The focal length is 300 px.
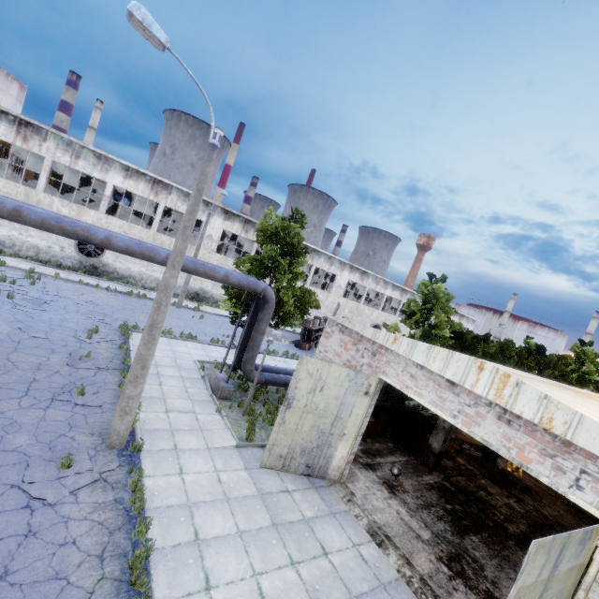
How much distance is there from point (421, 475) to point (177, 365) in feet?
39.6

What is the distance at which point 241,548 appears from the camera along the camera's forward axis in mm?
6723

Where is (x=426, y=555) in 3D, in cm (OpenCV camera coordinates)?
(353, 713, 834)

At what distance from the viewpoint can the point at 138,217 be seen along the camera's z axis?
39.7m

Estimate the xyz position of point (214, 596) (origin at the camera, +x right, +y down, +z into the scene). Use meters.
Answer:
(-1.59, 5.58, 5.62)

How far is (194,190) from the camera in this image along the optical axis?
7703mm

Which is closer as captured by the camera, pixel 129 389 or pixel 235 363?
pixel 129 389

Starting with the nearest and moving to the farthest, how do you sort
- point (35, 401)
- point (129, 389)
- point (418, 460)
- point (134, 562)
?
point (134, 562)
point (129, 389)
point (35, 401)
point (418, 460)

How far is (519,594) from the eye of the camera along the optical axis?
417 centimetres

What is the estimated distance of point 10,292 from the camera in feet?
49.8

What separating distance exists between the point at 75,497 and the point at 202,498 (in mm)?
2773

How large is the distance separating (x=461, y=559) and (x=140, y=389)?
10.4 metres

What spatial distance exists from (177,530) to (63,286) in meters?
20.0

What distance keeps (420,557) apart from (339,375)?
5.24 metres

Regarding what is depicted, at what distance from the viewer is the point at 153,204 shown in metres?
29.3

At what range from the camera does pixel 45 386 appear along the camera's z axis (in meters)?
9.73

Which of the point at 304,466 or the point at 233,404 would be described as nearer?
the point at 304,466

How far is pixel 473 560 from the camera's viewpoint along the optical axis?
28.9ft

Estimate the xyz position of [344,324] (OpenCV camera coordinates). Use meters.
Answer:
(1.73, 0.94, 11.40)

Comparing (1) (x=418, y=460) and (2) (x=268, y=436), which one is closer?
(2) (x=268, y=436)

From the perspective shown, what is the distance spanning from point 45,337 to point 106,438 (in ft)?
23.3

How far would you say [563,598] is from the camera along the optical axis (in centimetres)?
516

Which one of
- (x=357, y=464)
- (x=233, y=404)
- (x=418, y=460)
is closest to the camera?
(x=357, y=464)
